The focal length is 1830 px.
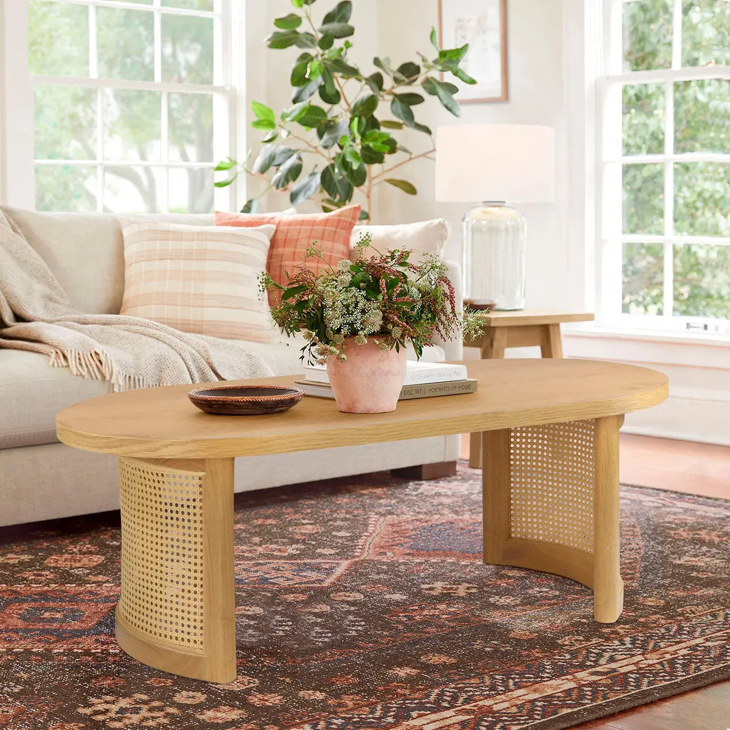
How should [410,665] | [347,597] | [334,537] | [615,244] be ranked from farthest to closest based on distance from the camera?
[615,244]
[334,537]
[347,597]
[410,665]

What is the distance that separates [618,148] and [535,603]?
456 cm

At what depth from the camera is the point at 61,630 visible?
3944mm

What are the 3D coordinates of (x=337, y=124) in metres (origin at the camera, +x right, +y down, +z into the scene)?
(-0.13, -1.14, 8.66)

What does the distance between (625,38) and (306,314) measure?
508cm

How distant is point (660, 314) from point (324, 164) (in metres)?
2.09

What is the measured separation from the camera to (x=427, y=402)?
3982 mm

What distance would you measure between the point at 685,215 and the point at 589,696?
16.6ft

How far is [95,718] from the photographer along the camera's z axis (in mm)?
3167

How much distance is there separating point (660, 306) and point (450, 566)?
3817 mm

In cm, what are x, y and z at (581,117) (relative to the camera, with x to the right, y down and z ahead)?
(100, -114, 845)

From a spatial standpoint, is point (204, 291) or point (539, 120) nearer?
point (204, 291)

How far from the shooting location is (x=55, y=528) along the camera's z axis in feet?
17.9

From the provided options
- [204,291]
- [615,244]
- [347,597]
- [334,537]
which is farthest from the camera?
[615,244]

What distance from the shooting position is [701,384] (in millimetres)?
7889

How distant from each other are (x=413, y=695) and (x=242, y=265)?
3295 mm

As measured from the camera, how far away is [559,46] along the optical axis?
8.55m

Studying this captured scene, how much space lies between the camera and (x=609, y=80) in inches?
332

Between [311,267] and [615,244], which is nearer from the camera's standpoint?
[311,267]

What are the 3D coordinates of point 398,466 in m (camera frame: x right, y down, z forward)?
(0.12, 0.35, 6.36)

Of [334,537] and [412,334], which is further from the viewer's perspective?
[334,537]

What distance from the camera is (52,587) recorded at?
14.6ft

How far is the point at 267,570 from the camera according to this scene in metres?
4.69
